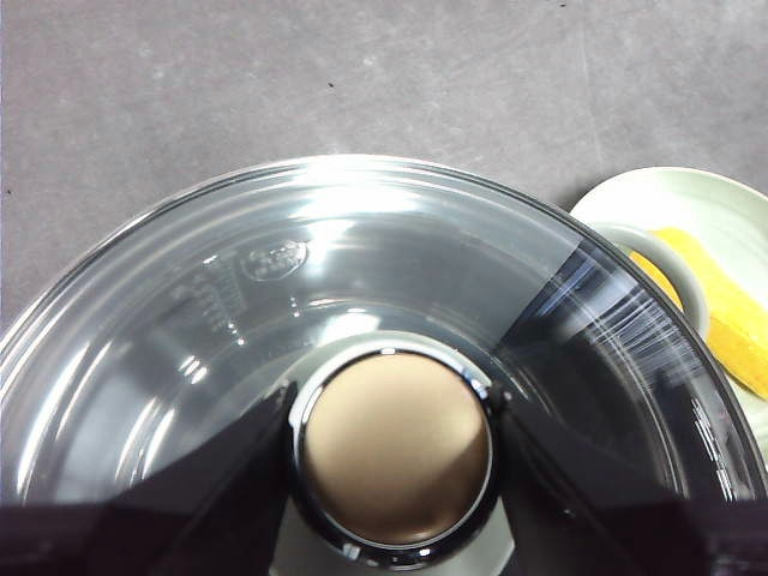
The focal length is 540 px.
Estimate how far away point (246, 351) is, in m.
0.188
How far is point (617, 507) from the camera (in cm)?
7.7
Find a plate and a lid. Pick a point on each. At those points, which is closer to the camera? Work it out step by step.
Plate: at (708, 204), depth ≈ 39.4 cm
Lid: at (174, 327), depth ≈ 17.2 cm
Comparison: 17.2 < 39.4
Closer to the camera: lid
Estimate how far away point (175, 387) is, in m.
0.178
